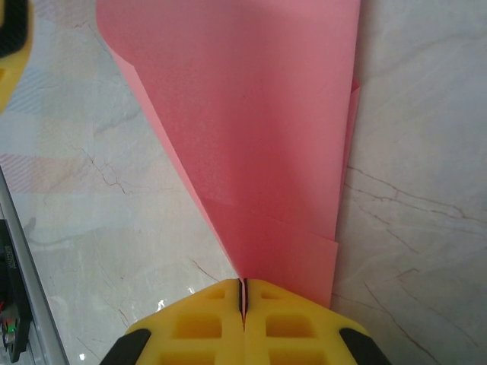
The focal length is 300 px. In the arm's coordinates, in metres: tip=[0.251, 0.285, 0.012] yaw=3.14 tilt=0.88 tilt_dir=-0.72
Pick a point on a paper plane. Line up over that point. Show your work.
Paper plane: pixel (251, 129)
Going straight down, the gripper lands at: (257, 291)
Gap right in the image ≈ 0.004 m
Gap up in the image ≈ 0.052 m
Image right, in the arm's axes = (cos(yaw), sin(yaw)) = (cos(3.14), sin(3.14)) = (-1.000, 0.002)
Image up, in the arm's axes = (-sin(yaw), cos(yaw)) = (-0.002, -1.000)
Move = gap right * image right + gap up * image up = 0.004 * (-1.000, 0.002) + 0.052 * (-0.002, -1.000) = (-0.004, -0.052) m
Target = tip + move = (0.251, 0.285) + (-0.004, -0.052) = (0.247, 0.233) m
Length of the move = sqrt((-0.004)^2 + (-0.052)^2) = 0.052 m
Lined up to begin with (within 0.02 m)? 0.052 >= 0.02, so no
